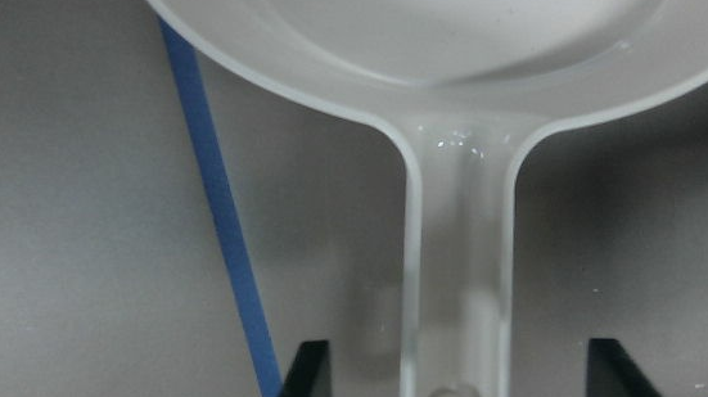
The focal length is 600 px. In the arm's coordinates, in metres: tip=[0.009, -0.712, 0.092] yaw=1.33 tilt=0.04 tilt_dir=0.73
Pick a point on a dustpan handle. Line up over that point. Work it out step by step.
Dustpan handle: at (460, 296)
Going straight down, the gripper lands at: (457, 338)
Offset right in the picture: about 0.001 m
Offset up in the picture: about 0.012 m
Picture right, in the arm's axes = (cos(yaw), sin(yaw)) = (cos(1.33), sin(1.33)) = (0.238, 0.971)
Picture up, in the arm's axes = (-sin(yaw), cos(yaw)) = (-0.971, 0.238)
Move = offset right * picture right + offset up * picture up = 0.001 * (0.238, 0.971) + 0.012 * (-0.971, 0.238) = (-0.011, 0.004) m
Goal = tip + move = (0.009, -0.712) + (-0.011, 0.004) = (-0.002, -0.708) m
Length of the move = sqrt((-0.011)^2 + 0.004^2) = 0.012 m
Lined up already (within 0.02 m)? 0.012 < 0.02, so yes
